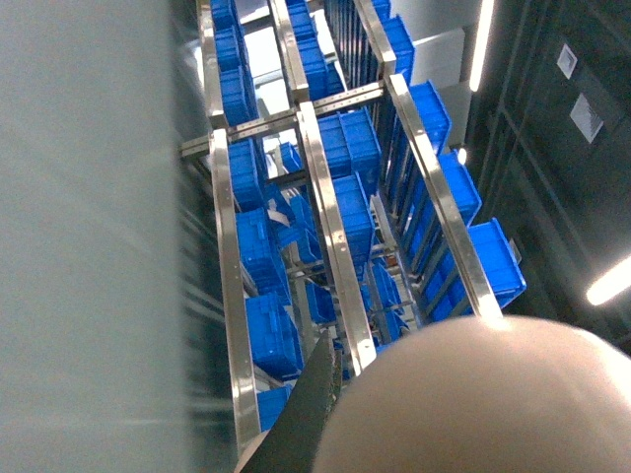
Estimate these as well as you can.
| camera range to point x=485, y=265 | 178.9 centimetres. |
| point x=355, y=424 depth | 6.8 centimetres. |
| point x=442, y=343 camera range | 7.3 centimetres. |
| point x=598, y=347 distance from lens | 6.9 centimetres. |
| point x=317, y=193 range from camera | 195.3 centimetres. |
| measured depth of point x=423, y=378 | 6.8 centimetres. |
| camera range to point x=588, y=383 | 6.1 centimetres. |
